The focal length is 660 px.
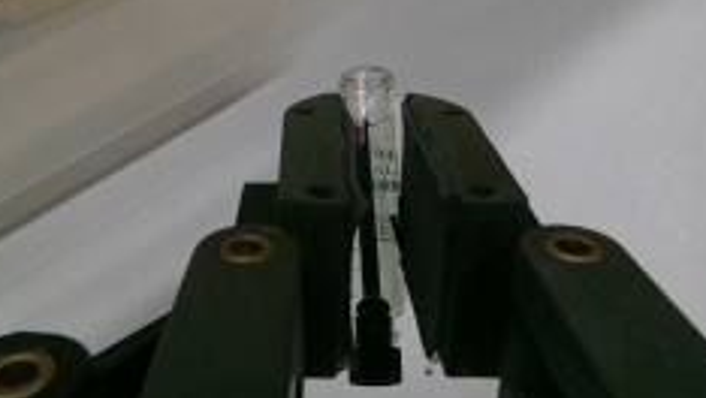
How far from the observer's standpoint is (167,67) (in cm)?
16.4

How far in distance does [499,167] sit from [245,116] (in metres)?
0.129

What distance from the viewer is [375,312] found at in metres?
0.087

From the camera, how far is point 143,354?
2.83 inches

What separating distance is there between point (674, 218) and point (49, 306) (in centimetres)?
17.1

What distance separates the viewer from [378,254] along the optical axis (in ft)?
0.303

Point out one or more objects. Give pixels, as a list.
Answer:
- small clear plastic vial [369, 110]

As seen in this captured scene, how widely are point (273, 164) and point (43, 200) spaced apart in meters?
0.066

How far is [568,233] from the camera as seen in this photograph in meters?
0.078

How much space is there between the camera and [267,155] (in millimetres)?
195

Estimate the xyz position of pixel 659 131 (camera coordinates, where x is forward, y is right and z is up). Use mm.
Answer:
(205, 95, 21)

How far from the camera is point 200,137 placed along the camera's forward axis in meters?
0.198

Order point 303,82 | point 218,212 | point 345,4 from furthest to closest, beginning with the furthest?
point 345,4 → point 303,82 → point 218,212

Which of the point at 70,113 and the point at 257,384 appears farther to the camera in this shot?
the point at 70,113

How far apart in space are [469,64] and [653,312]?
0.532 ft

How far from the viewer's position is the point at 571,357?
0.209ft

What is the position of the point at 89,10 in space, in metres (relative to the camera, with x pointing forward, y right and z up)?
(0.133, -0.056, 0.040)

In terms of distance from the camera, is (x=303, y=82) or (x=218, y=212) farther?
(x=303, y=82)
